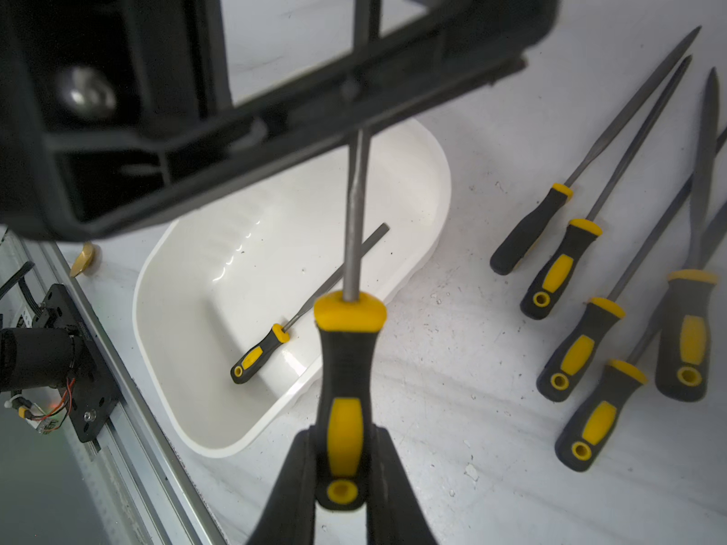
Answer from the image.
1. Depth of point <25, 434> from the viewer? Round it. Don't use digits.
thirty-seven centimetres
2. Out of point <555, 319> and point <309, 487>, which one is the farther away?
point <555, 319>
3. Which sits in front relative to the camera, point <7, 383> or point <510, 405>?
point <510, 405>
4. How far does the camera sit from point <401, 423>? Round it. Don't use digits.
twenty-two centimetres
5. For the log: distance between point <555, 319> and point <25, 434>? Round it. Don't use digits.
sixty-one centimetres
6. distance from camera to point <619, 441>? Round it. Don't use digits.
eighteen centimetres
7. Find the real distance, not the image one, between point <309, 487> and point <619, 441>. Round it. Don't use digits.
twenty centimetres
